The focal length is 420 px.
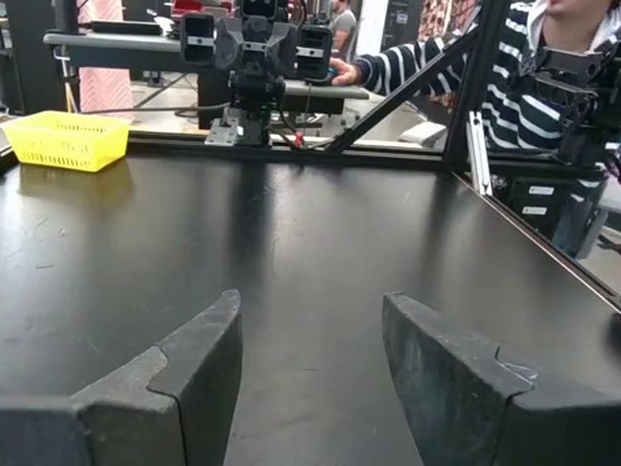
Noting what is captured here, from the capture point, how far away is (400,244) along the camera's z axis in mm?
496

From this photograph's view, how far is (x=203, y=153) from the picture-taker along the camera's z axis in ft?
2.36

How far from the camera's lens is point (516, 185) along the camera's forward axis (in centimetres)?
82.2

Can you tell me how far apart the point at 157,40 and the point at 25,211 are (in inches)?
27.11

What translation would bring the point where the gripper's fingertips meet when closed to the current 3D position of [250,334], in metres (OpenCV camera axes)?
(-0.050, 0.061, 0.221)

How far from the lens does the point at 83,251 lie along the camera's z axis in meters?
0.41

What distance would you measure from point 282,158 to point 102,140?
0.965 ft

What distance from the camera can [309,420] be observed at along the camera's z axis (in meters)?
0.27

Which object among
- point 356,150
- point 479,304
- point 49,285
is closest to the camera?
point 49,285

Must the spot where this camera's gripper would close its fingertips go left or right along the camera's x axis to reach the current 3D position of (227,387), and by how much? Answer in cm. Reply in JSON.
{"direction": "left", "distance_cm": 1.8}

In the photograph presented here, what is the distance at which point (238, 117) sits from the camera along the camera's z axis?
2.317 feet

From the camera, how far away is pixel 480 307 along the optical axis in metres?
0.40

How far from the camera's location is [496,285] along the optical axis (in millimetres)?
440

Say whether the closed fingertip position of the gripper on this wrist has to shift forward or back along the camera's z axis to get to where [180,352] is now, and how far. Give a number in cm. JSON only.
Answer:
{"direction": "back", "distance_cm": 4.0}

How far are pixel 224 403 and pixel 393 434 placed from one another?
0.710 ft

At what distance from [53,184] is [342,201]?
400 millimetres

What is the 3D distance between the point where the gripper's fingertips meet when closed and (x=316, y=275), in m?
0.31

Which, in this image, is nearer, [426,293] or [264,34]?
[426,293]

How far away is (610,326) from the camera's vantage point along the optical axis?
39.8cm

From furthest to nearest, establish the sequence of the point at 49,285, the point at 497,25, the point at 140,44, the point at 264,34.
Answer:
the point at 140,44, the point at 497,25, the point at 264,34, the point at 49,285

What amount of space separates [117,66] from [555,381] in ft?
3.75

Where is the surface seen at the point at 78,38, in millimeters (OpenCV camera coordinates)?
(-546, -458, 940)

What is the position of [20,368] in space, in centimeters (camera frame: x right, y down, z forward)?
(-20.1, 9.4, 27.2)

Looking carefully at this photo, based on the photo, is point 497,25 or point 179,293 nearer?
point 179,293

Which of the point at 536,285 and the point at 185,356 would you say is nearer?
the point at 185,356

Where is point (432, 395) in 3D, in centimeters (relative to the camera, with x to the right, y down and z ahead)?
(2.3, 3.1, 8.1)

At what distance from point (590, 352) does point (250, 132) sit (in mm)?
559
